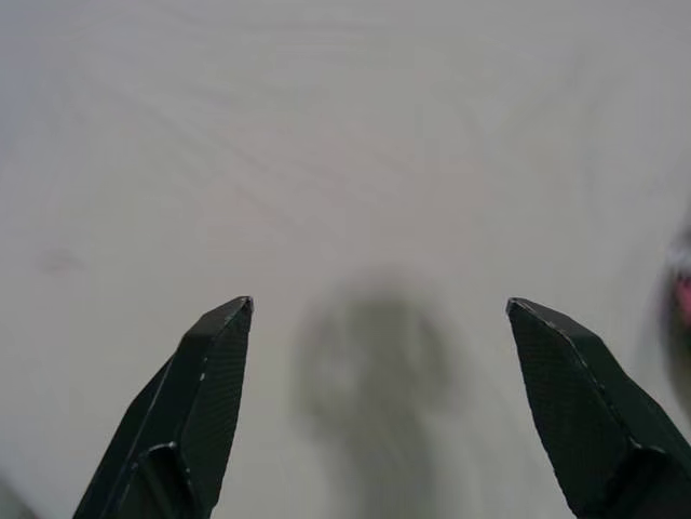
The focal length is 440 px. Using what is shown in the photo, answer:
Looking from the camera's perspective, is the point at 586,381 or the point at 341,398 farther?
the point at 341,398

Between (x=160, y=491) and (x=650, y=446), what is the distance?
0.074 meters

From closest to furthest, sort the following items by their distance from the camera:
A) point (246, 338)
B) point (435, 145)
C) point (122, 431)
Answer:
1. point (122, 431)
2. point (246, 338)
3. point (435, 145)

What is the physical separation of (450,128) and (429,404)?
0.219 m

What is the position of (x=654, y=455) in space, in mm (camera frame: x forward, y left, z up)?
(64, -46, -30)

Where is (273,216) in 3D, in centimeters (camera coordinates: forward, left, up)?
(30.6, 5.0, 2.5)

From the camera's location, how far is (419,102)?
1.200ft

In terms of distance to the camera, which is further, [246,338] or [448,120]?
[448,120]

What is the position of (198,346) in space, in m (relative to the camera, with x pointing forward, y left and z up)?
(0.081, 0.028, -0.018)

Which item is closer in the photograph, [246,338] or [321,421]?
[246,338]

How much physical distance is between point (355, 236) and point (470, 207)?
91 mm

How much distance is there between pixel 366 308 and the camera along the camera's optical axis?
0.281 metres

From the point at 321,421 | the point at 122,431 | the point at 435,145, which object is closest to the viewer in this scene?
the point at 122,431

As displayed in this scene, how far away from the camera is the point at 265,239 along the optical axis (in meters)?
0.297

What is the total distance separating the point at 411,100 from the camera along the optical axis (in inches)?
14.43

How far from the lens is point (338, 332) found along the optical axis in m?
0.272

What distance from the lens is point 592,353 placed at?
3.16 inches

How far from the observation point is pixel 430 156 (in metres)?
0.341

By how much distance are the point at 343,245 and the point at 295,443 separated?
0.128m

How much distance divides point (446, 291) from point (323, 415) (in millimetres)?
113

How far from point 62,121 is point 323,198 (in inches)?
8.39

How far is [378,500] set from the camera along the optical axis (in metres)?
0.235

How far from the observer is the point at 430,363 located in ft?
0.883
